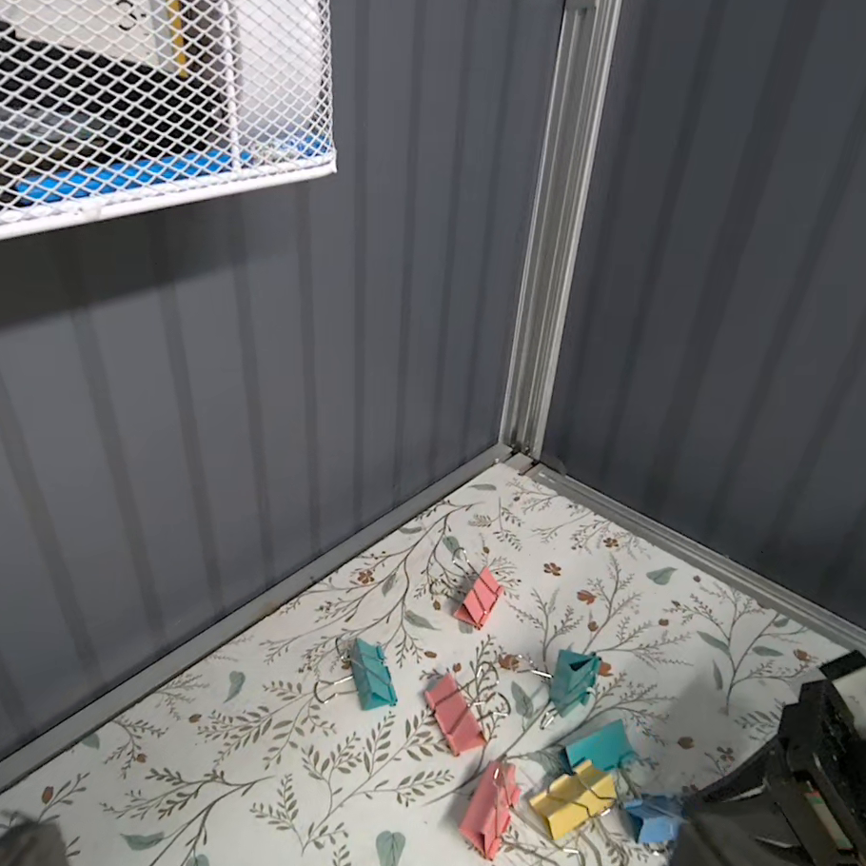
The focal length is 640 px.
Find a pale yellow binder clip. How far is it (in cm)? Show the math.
Location: (579, 793)
Edges: (543, 818), (612, 775)
Apparent span = √((612 − 543)² + (818 − 775)²) = 81 px
Real span ≈ 5.3 cm
Depth = focal length × real span ÷ apparent span = 640 × 5.3 ÷ 81 = 41.9 cm
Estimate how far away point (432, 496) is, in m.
0.700
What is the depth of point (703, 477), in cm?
65.6
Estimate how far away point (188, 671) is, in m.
0.504
